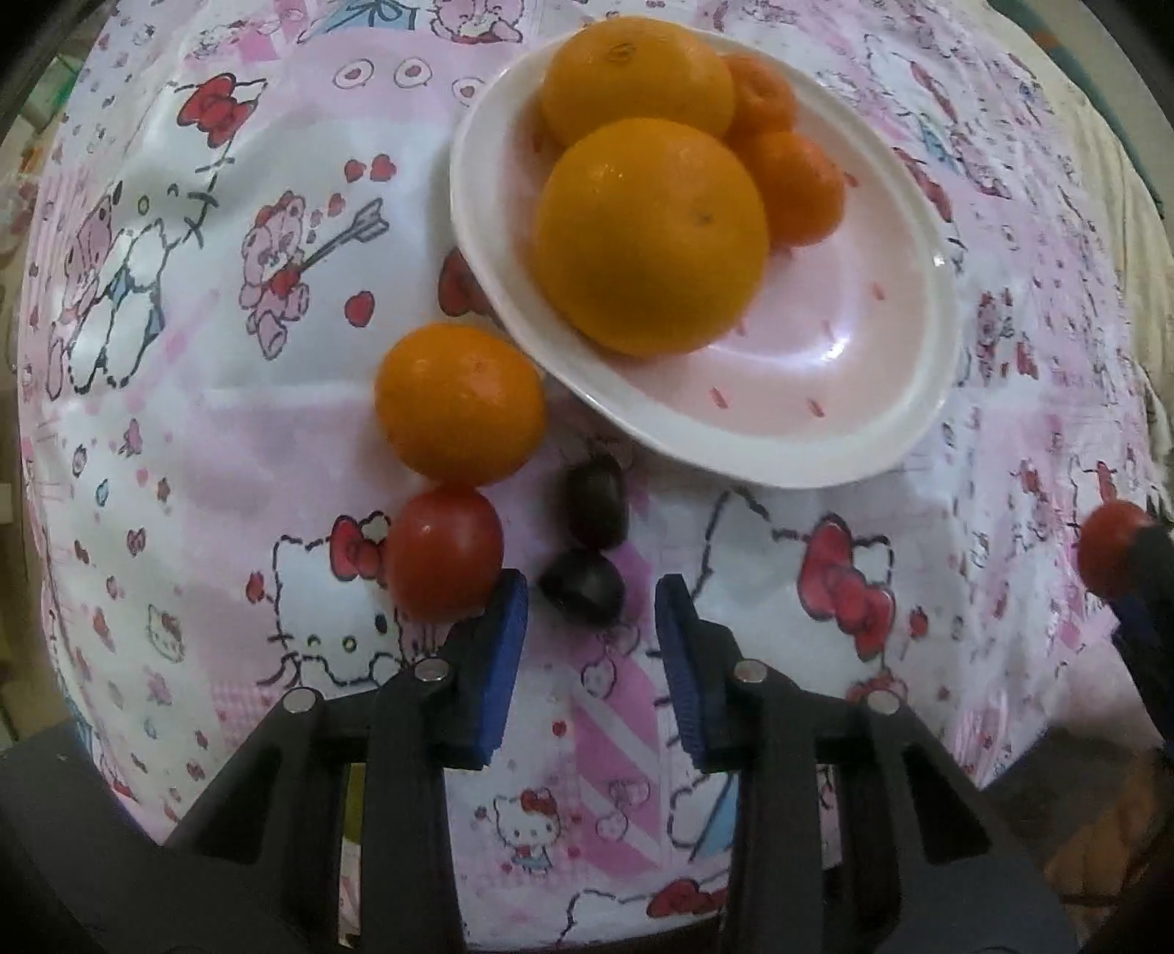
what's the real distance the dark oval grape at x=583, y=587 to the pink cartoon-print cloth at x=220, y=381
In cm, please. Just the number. 12
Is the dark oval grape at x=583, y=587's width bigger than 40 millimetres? No.
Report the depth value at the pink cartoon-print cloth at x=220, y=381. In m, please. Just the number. 0.10
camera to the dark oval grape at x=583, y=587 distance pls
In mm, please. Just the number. 116
